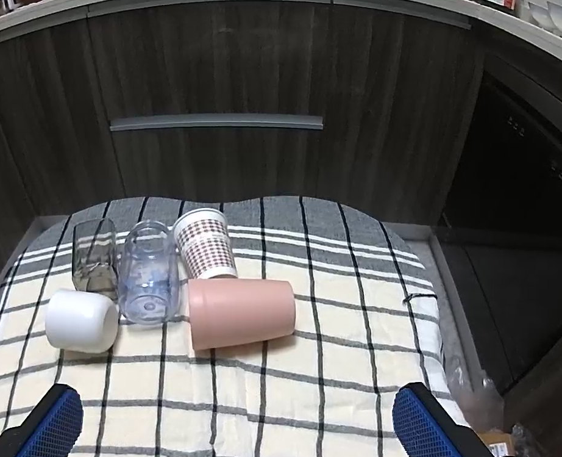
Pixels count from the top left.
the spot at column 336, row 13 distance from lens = 78 cm
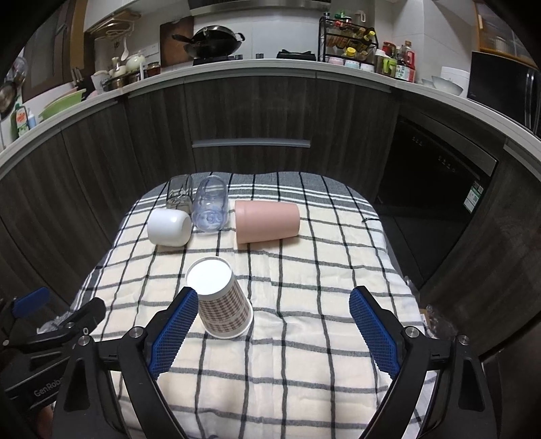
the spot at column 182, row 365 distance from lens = 20 cm
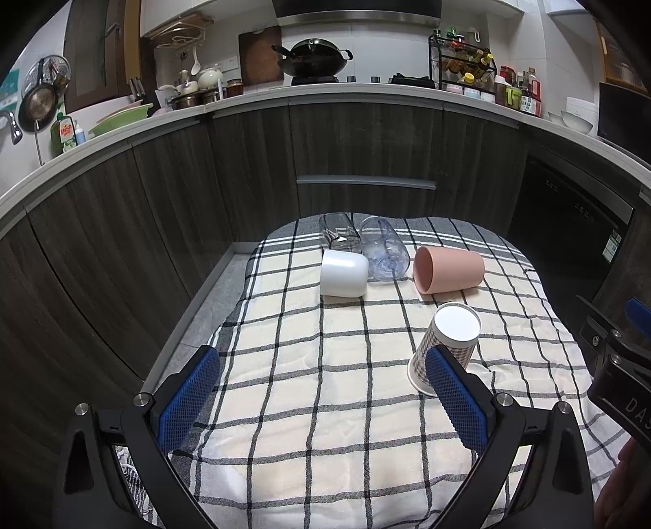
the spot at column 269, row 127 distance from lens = 86 cm
